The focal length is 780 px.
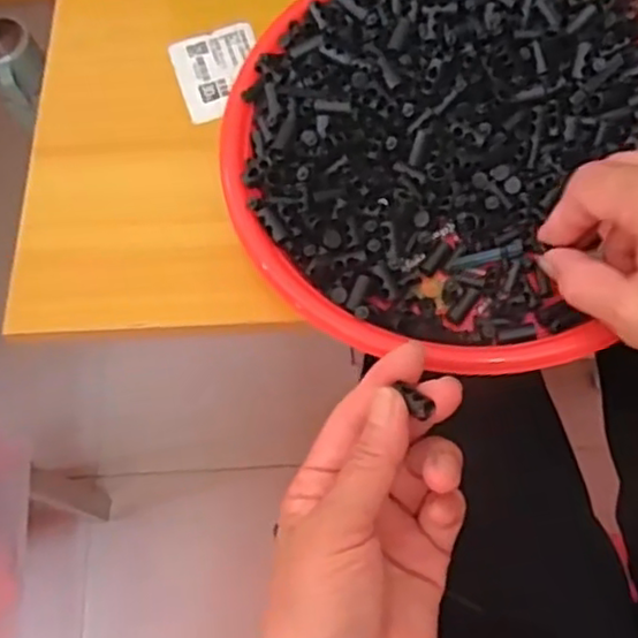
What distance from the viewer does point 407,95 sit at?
0.38m

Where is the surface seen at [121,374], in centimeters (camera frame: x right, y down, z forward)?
(-21.4, 6.1, 86.0)

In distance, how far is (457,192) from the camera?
374 mm

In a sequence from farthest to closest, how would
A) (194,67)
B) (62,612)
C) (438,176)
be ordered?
1. (62,612)
2. (194,67)
3. (438,176)

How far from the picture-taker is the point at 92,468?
886 millimetres

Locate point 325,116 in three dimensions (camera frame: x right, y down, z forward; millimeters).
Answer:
(3, -99, 380)

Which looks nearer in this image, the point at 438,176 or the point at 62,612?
the point at 438,176

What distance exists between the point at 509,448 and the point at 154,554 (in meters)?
0.50

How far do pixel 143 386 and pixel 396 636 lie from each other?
2.012 feet

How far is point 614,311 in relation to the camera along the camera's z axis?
0.29 m

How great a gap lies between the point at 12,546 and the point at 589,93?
54.7cm

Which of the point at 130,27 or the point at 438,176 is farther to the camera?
the point at 130,27

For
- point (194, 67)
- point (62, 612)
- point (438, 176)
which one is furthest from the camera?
point (62, 612)

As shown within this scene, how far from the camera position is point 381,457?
28.6cm

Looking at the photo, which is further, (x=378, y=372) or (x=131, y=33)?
(x=131, y=33)

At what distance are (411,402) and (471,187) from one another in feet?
0.43

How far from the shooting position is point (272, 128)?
38.6 cm

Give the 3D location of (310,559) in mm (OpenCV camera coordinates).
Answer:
(-3, 84, 272)

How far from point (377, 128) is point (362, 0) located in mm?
72

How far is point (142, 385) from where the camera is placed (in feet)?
2.79

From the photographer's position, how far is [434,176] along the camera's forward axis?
37.4 centimetres

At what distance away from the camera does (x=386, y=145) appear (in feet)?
1.23

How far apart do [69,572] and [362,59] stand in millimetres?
667
